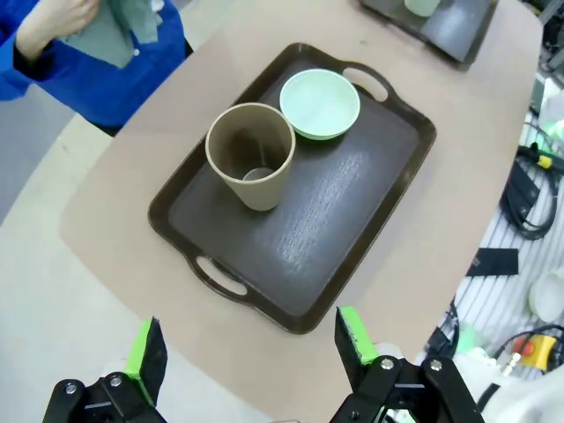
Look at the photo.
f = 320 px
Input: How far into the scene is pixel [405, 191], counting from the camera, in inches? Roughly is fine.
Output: 18
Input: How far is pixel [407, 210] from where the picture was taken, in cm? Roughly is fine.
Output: 46
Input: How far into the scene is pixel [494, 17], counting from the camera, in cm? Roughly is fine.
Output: 55
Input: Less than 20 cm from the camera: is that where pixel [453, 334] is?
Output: no
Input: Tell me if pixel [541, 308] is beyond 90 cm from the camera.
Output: no
